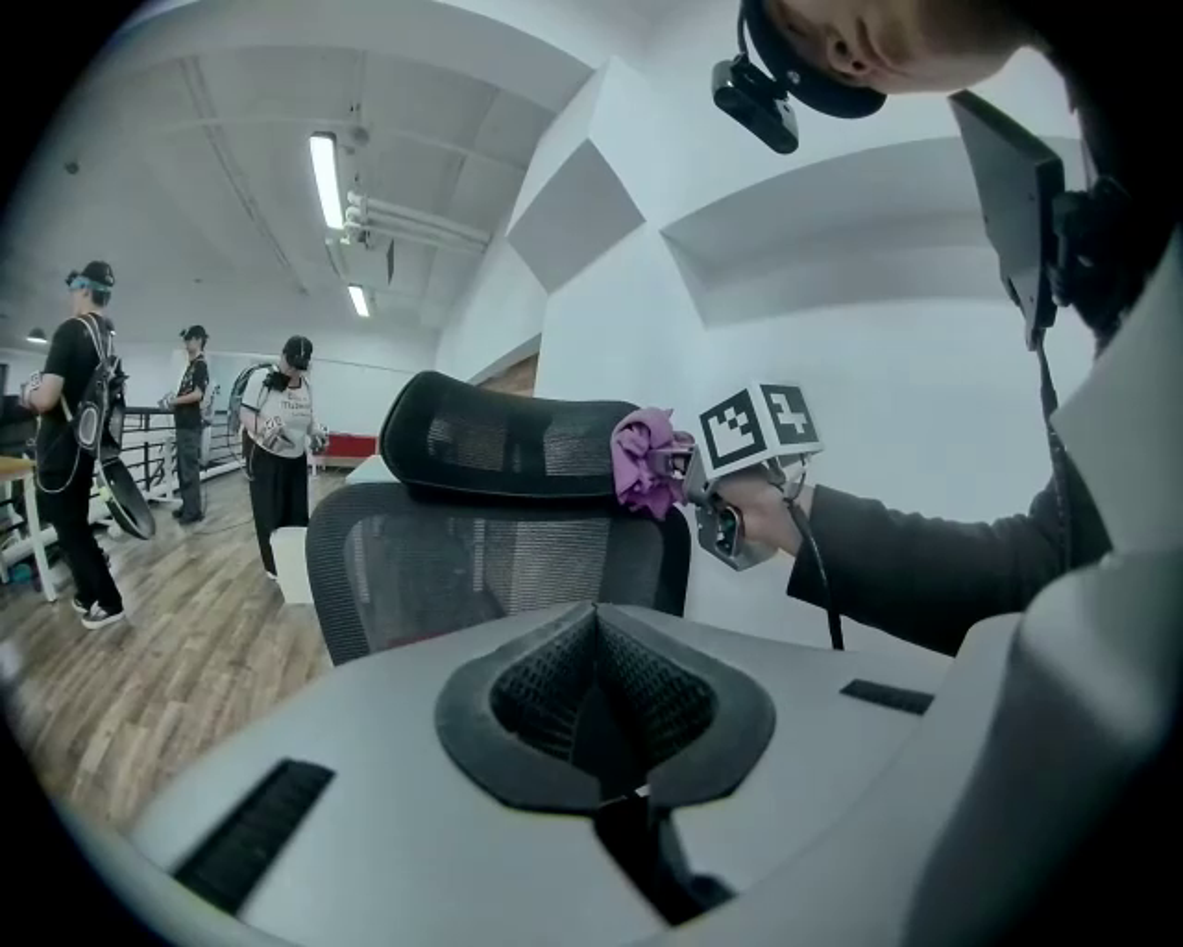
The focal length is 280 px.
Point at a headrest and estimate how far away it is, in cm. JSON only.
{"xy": [453, 435], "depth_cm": 31.6}
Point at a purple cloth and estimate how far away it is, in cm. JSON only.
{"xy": [647, 430], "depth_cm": 35.5}
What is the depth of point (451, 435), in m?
0.314
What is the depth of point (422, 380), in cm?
29.5
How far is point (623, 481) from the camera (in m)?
0.367
